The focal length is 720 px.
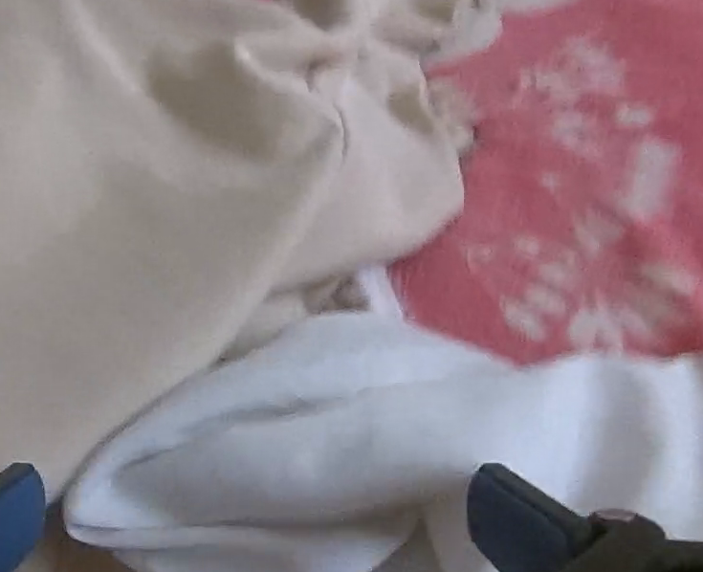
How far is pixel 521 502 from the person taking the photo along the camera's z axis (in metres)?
0.119

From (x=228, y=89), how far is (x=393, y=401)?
0.422 ft

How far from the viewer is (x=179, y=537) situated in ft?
0.573

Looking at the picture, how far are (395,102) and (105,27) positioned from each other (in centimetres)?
15.4

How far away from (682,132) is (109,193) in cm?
25.4

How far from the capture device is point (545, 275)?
274mm

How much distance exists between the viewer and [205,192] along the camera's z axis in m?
0.227

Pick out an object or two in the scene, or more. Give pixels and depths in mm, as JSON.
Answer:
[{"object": "pink bedspread", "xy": [681, 83], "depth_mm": 331}, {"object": "white shirt", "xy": [346, 466], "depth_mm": 177}]

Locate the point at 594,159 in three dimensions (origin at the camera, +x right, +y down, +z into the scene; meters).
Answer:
(0.112, -0.057, 0.310)

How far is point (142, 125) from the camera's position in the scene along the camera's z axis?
0.235 metres

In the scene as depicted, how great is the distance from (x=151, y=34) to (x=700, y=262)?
229mm

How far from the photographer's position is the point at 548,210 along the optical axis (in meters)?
0.298

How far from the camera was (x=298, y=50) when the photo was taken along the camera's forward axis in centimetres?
26.6

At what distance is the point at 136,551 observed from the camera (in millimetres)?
174

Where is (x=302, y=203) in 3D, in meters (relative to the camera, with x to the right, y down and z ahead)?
(-0.015, -0.026, 0.225)

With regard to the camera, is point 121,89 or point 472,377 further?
point 121,89

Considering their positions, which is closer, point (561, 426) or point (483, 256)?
point (561, 426)

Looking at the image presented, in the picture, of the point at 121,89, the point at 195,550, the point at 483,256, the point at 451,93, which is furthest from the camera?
the point at 451,93
